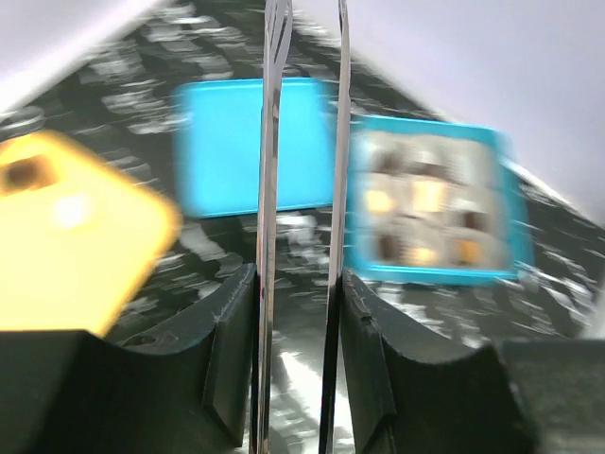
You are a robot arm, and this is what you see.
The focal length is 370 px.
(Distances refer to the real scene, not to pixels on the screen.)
- How much distance lies between the point at column 555, row 425 and the point at column 587, row 284, point to point?
- 54.7 centimeters
- How much distance lies between the point at column 70, row 181 and the point at column 526, row 319, point to point?
- 56.0 centimeters
- How much distance lies between the point at column 159, row 276 and the point at column 492, row 260, point to point?
- 38.7 centimeters
